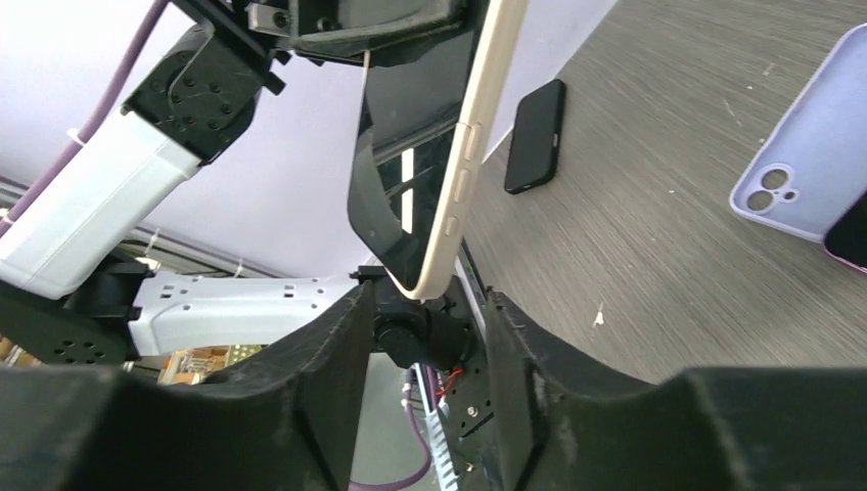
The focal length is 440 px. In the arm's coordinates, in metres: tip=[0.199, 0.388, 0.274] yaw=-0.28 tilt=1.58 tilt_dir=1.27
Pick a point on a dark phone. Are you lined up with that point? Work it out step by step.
Dark phone: pixel (843, 240)
Where the gripper would land if it went straight down: (742, 446)
Gap right in the image ≈ 0.104 m
Gap up in the image ≈ 0.089 m
Image right, in the arm's axes = (cos(yaw), sin(yaw)) = (cos(-0.28), sin(-0.28)) = (0.961, -0.276)
Image up, in the arm's axes = (-sin(yaw), cos(yaw)) = (0.276, 0.961)
Move = gap right * image right + gap up * image up = 0.104 * (0.961, -0.276) + 0.089 * (0.276, 0.961) = (0.125, 0.057) m
New position = tip + move = (0.199, 0.388) + (0.125, 0.057) = (0.324, 0.445) m
Length of the move = sqrt(0.125^2 + 0.057^2) = 0.137 m
Lined up (within 0.02 m)? 0.137 >= 0.02, so no
